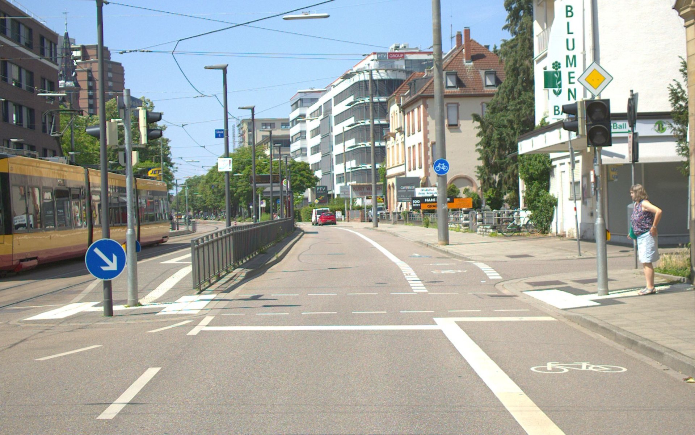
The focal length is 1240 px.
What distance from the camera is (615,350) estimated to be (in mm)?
13765

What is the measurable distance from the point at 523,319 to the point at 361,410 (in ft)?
26.5

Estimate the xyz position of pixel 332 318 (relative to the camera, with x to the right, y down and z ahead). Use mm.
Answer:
(-181, 1489, 17728)

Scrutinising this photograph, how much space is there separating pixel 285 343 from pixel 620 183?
26416 mm

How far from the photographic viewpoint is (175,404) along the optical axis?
1005cm

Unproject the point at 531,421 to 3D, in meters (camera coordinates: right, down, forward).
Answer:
(1.40, 1.55, 9.30)

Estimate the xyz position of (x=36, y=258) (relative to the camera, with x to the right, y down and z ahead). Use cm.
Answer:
(-843, 122, 3387)

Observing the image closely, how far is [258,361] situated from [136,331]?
3856mm

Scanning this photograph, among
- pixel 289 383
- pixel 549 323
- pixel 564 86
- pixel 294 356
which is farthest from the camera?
pixel 564 86

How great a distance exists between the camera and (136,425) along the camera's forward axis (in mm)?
8938

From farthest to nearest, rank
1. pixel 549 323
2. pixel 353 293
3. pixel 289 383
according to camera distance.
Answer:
1. pixel 353 293
2. pixel 549 323
3. pixel 289 383

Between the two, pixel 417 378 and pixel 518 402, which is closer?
pixel 518 402

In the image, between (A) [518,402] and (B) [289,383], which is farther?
(B) [289,383]

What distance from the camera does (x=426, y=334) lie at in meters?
15.5

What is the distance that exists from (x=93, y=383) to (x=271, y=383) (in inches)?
63.8

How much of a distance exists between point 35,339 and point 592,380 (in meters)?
7.44

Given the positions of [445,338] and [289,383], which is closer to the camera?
[289,383]

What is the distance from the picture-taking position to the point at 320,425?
358 inches

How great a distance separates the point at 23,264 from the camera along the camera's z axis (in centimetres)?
3246

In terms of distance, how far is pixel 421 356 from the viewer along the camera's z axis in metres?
13.3

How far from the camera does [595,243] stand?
3954 cm

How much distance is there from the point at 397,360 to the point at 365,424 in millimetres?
3882

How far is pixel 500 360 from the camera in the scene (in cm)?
1272
